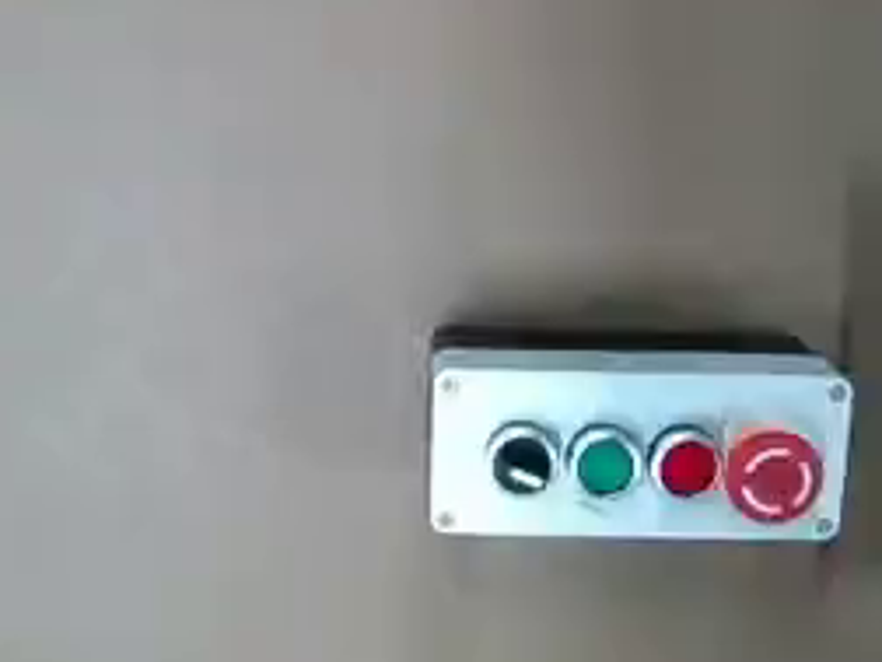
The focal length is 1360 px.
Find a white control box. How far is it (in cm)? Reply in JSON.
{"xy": [624, 446], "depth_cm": 54.7}
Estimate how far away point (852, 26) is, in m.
0.585
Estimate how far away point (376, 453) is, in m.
0.628
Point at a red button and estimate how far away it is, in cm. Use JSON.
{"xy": [771, 464], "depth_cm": 54.0}
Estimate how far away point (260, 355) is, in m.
0.619
